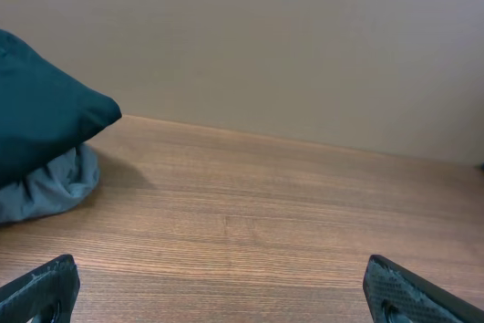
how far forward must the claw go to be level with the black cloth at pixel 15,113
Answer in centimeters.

approximately 20.1 centimeters

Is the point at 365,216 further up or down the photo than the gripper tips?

up

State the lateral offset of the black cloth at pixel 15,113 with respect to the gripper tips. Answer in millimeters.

left by 198 millimeters

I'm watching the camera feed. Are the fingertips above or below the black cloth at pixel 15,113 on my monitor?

below

